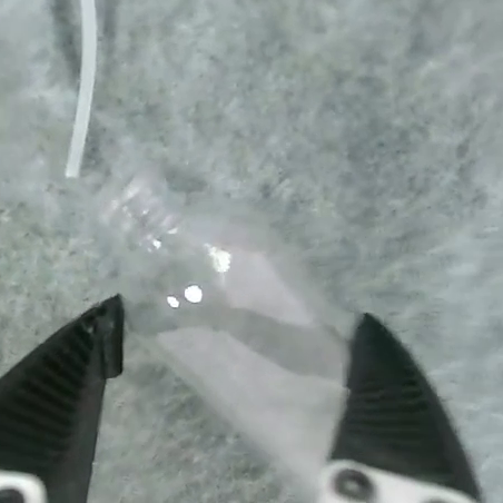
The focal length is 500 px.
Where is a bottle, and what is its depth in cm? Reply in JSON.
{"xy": [223, 303], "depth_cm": 14.8}
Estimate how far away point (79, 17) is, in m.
0.12
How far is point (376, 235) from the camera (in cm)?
16.1
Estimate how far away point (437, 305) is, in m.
0.17
